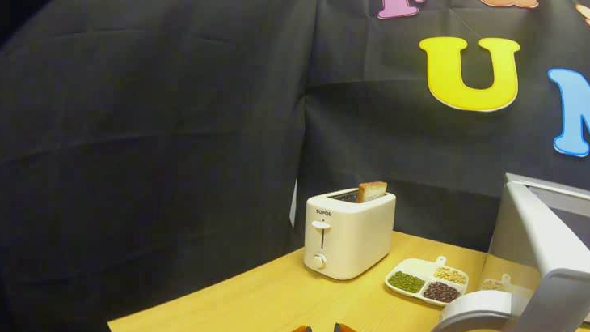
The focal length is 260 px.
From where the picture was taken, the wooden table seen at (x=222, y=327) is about 312 millimetres away.
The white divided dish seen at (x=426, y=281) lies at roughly 412 millimetres from the camera.
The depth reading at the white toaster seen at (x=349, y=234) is 429 millimetres.
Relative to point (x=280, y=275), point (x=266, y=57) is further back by 325 millimetres.
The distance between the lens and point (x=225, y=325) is 319 millimetres.
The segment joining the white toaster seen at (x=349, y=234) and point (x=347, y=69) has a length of 705 millimetres.
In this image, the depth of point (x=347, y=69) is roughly 879 millimetres.
